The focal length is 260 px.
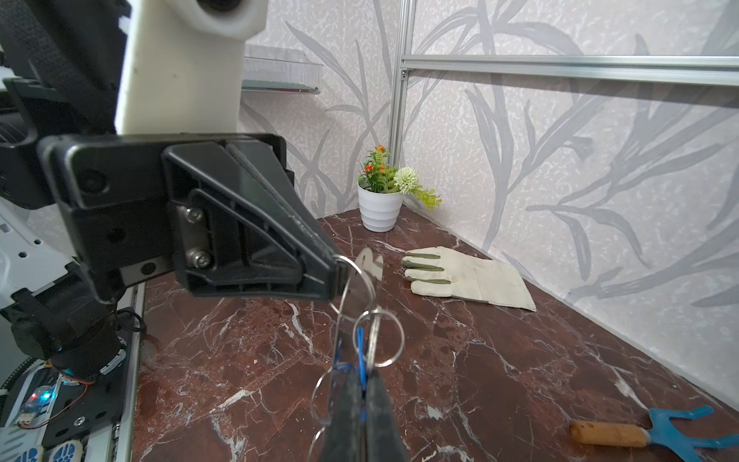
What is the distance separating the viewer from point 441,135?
73.3cm

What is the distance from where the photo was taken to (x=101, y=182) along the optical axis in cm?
9.2

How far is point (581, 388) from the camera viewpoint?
38.2 centimetres

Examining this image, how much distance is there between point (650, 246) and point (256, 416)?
26.02 inches

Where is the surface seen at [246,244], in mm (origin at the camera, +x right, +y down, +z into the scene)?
(-57, 6, 129)

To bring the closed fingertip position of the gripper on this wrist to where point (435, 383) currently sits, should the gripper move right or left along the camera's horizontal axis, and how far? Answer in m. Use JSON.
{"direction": "right", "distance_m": 0.108}

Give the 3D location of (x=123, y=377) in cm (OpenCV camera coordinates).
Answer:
(-33.3, 18.9, 36.3)

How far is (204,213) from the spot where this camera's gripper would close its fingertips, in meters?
0.091

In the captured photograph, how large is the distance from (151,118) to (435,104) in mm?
738

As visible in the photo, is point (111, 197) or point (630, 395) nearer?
point (111, 197)

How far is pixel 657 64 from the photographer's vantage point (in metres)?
0.366

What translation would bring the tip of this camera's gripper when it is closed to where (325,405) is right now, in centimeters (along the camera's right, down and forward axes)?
(-4.8, 16.7, 25.6)

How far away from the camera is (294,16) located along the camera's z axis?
590 mm

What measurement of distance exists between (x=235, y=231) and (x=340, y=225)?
625 mm

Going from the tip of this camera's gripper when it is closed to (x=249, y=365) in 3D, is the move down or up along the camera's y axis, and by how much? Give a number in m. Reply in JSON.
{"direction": "down", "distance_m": 0.137}

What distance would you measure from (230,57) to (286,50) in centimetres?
59.8

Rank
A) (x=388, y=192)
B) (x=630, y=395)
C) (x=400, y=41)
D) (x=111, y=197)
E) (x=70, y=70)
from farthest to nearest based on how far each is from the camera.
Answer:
(x=400, y=41) → (x=388, y=192) → (x=630, y=395) → (x=70, y=70) → (x=111, y=197)

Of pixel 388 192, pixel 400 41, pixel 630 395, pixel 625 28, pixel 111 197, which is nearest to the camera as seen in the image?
pixel 111 197

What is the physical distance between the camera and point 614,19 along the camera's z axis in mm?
413

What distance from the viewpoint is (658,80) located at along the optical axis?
36.5 cm

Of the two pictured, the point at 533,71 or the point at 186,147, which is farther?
the point at 533,71

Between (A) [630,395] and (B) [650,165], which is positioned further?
(B) [650,165]

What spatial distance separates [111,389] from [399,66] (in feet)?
2.937

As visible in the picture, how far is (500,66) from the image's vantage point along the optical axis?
0.534m

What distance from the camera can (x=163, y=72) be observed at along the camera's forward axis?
104 millimetres

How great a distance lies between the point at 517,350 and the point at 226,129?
19.69 inches

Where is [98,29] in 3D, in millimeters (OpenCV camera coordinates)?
(-130, -94, 128)
